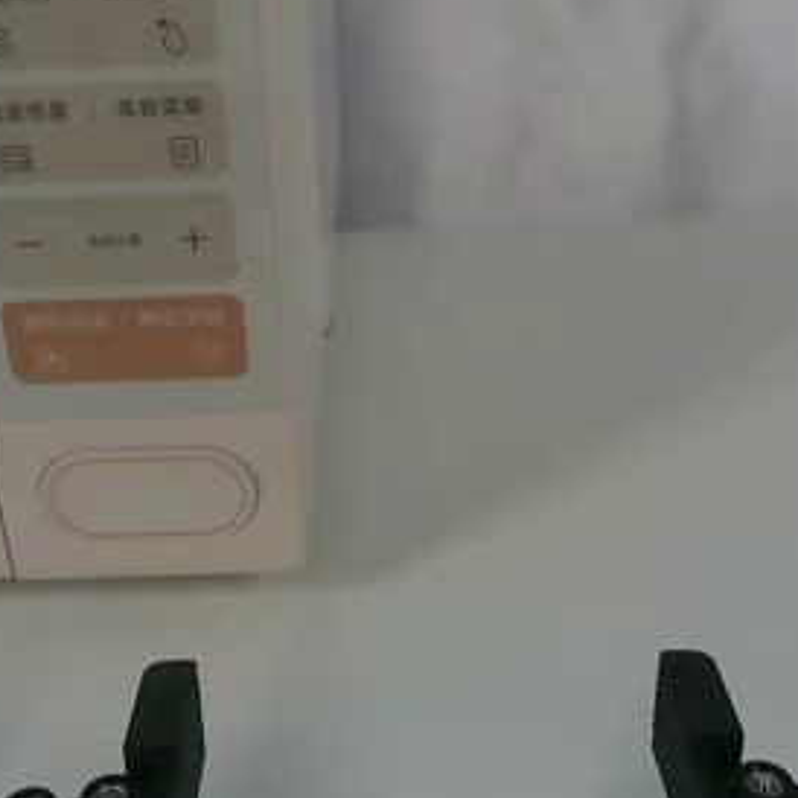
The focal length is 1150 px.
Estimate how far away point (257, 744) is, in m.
0.28
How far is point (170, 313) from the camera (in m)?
0.28
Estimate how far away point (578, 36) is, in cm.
59.9
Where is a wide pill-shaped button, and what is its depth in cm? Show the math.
Position in the image: (147, 493)
Edges: (45, 492), (254, 492)
Span in pixels = 254 - 45 = 209 px
Actual span ≈ 5.5 cm
Depth = focal length × actual span / span in pixels = 1150 × 5.5 / 209 = 30.3 cm
